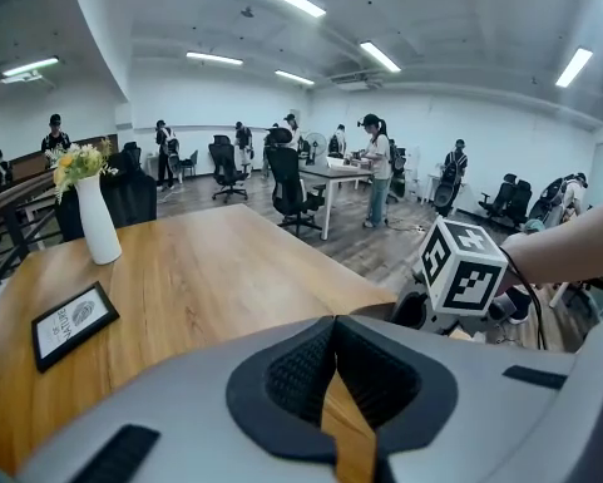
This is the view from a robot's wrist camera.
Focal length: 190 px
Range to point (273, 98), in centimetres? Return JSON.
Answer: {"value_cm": 502}
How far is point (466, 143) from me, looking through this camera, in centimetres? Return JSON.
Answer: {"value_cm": 310}
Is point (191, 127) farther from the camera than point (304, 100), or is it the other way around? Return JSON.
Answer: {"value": "point (304, 100)"}
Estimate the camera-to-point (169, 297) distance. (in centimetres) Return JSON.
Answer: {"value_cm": 36}
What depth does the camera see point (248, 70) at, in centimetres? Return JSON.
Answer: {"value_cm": 420}
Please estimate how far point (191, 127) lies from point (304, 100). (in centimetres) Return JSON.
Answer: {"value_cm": 371}
